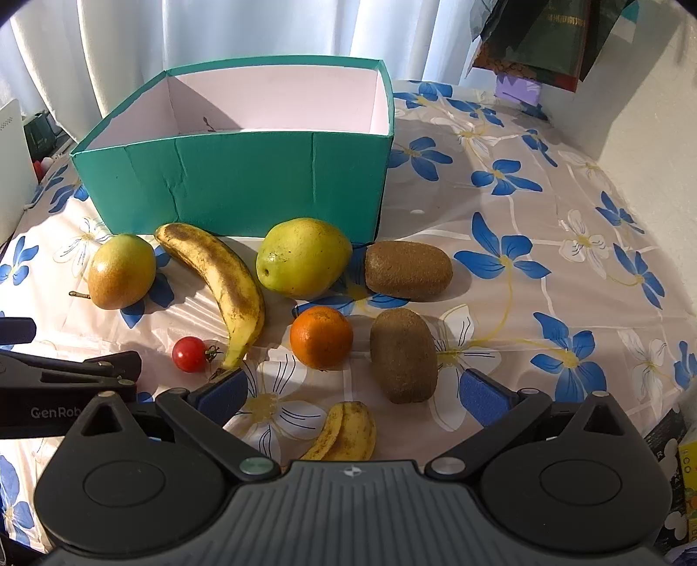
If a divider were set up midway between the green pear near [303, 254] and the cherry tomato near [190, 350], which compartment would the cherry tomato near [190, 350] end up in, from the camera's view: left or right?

left

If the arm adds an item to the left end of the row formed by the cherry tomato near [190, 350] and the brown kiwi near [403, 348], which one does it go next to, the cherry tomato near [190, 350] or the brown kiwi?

the cherry tomato

